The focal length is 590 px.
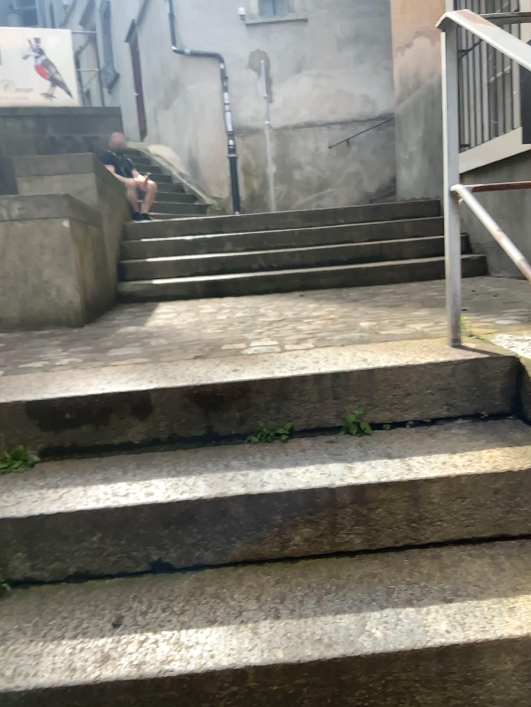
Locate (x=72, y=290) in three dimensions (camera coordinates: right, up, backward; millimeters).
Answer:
(-959, 278, -2961)

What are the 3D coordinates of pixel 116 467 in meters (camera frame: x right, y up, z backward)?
(-0.37, -0.30, -1.48)

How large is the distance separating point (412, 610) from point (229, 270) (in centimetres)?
362

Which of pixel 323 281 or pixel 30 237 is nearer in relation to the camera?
pixel 30 237

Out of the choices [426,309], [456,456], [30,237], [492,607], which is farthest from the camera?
[30,237]

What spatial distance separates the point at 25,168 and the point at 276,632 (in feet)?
11.6

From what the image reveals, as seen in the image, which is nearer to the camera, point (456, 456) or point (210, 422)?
point (456, 456)

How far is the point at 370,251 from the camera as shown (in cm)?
460

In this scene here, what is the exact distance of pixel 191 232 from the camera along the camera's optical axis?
4867mm

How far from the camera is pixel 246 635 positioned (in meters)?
1.08

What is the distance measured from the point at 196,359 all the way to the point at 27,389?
1.61ft

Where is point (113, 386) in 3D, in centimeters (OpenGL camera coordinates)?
(-39, -11, -155)

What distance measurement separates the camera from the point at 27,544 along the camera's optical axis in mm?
1282

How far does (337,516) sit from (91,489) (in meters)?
0.55

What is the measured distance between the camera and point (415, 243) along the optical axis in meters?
4.61

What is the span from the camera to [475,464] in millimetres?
1317

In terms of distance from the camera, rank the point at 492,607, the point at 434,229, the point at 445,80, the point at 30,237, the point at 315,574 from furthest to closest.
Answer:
the point at 434,229 → the point at 30,237 → the point at 445,80 → the point at 315,574 → the point at 492,607

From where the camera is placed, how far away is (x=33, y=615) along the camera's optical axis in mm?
1170

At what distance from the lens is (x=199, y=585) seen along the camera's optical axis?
1.24 metres

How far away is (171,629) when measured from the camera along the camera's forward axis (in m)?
1.11

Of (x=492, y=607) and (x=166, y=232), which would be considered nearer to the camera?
(x=492, y=607)

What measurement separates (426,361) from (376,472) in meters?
0.39

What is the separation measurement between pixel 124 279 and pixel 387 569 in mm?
3531
